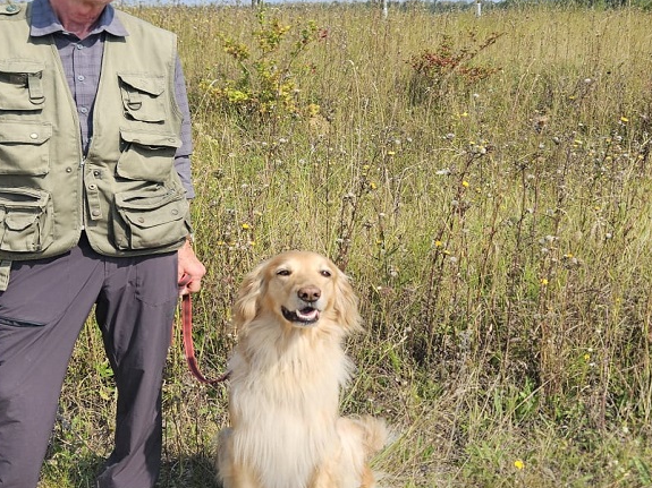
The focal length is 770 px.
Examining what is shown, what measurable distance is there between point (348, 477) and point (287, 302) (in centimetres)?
77

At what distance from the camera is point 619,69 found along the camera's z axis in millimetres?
7643

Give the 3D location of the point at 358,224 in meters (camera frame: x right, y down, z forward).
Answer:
(0.17, -0.11, 4.20)

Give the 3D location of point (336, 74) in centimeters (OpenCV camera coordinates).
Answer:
(9, -162, 735)

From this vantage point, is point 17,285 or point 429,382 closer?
point 17,285

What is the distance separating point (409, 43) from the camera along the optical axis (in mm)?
8315

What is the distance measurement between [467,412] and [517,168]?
1.94 meters

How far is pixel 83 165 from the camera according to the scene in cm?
249

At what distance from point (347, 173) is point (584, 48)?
4.74 meters

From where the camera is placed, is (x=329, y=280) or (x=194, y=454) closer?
(x=329, y=280)

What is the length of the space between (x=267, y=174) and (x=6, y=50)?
2322mm

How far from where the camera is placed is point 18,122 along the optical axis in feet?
7.73

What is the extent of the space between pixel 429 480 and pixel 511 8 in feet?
32.3

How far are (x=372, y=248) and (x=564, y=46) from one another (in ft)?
17.9

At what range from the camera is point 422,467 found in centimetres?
331

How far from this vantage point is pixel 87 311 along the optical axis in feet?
8.76

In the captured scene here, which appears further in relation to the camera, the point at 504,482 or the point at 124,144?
the point at 504,482

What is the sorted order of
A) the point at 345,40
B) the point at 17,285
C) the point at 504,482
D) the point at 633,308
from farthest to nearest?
the point at 345,40 → the point at 633,308 → the point at 504,482 → the point at 17,285

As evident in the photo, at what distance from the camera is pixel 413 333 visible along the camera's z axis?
151 inches

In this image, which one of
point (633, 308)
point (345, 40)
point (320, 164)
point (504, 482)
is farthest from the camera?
point (345, 40)

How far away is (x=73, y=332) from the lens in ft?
8.67

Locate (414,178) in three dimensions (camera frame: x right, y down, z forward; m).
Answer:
(0.56, -0.43, 5.10)

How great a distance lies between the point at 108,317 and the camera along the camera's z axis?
2756 mm
